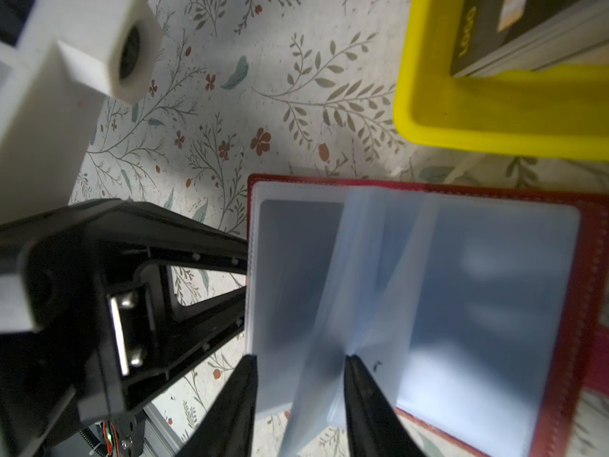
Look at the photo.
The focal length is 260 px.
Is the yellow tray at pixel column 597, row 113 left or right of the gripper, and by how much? Best guess: 96 millimeters to the right.
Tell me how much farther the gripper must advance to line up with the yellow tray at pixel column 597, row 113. Still 29 millimeters.
